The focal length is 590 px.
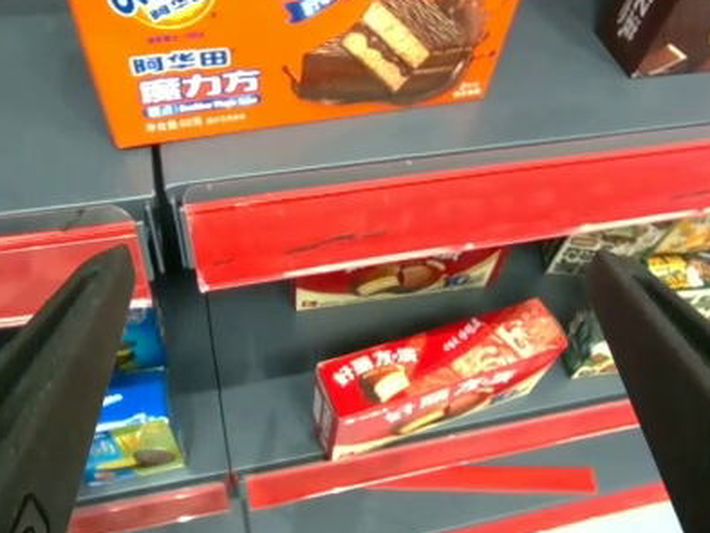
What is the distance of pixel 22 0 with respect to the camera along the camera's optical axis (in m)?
0.32

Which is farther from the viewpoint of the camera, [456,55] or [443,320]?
[443,320]

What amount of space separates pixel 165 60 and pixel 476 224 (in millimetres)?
154

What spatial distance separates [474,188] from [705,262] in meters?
0.42

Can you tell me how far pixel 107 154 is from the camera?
26.1 centimetres

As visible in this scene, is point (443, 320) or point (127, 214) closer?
point (127, 214)

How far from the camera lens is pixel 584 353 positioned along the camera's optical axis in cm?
68.0

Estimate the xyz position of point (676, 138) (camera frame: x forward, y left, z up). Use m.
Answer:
(0.296, -0.155, 0.062)

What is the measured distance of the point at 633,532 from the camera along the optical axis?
1072mm

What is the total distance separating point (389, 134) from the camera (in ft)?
0.90

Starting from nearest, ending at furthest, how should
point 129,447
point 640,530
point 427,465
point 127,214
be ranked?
1. point 127,214
2. point 129,447
3. point 427,465
4. point 640,530

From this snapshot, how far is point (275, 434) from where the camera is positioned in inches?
23.34

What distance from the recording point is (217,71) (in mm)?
236

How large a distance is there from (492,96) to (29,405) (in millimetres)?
265

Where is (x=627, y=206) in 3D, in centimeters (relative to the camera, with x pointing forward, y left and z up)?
(29.9, -13.4, 2.9)

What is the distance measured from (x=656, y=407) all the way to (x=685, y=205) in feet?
0.80

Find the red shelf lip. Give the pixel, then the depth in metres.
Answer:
[472,196], 0.275 metres

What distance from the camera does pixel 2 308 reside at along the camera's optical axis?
0.775ft
